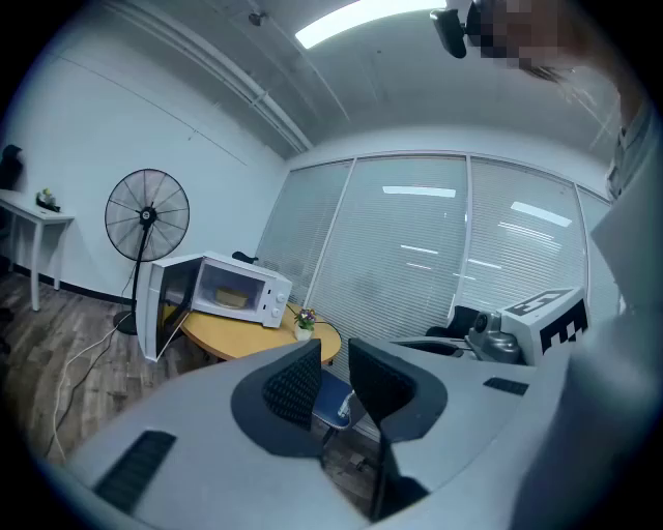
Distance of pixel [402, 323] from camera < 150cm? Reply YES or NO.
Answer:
YES.
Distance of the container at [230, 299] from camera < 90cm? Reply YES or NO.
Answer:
YES.
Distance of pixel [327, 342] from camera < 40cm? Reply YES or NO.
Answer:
NO.
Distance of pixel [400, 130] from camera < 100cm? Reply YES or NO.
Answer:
NO.
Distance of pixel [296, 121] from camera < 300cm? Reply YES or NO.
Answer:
YES.
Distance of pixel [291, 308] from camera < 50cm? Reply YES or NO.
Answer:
NO.
